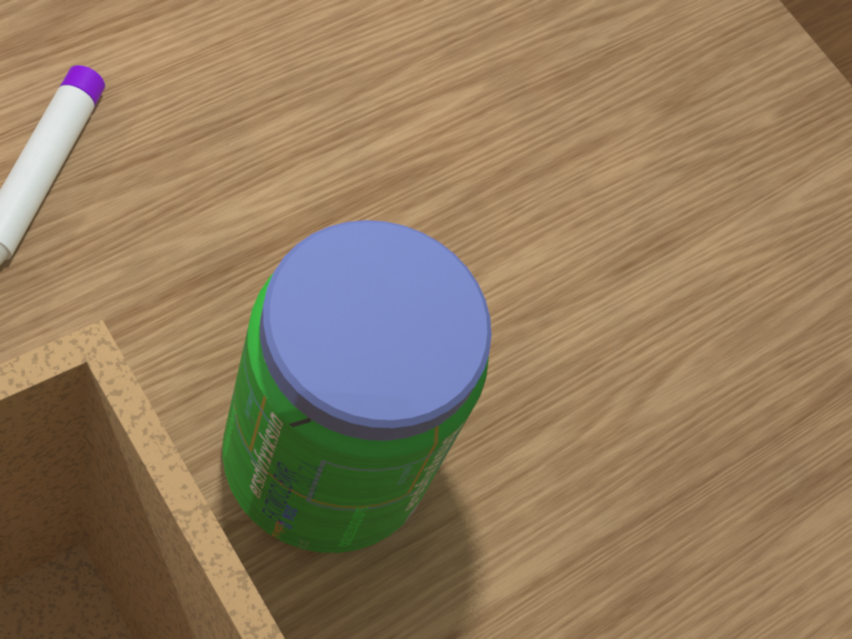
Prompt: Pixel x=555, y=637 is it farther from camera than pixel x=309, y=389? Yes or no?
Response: yes

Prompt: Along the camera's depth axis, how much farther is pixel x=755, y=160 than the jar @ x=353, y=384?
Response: 23.9 centimetres

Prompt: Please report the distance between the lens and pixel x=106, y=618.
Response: 58.6 centimetres

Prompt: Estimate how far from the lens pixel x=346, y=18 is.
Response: 73.9 centimetres

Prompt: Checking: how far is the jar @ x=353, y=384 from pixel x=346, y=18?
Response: 28.1 centimetres

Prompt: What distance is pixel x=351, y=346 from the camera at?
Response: 51.7 centimetres

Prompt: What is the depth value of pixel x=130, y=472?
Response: 46.2 centimetres

